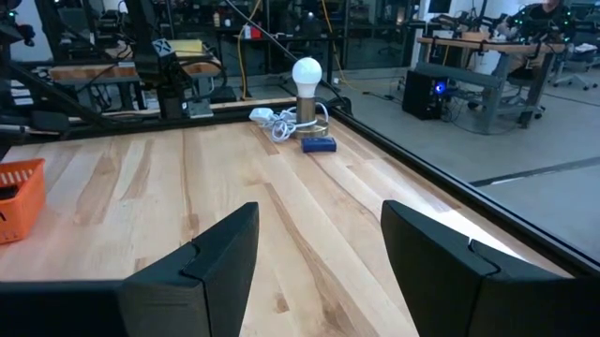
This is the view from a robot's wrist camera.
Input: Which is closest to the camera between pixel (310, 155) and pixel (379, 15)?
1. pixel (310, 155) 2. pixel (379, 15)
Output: 1.
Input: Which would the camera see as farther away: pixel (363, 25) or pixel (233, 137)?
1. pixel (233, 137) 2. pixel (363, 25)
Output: 2.
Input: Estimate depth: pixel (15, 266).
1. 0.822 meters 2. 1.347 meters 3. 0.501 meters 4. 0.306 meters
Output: 4.
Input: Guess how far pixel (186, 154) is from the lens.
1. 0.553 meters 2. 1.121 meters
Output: 1.
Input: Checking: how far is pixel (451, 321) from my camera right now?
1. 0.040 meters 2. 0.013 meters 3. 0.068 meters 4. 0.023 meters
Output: 3.
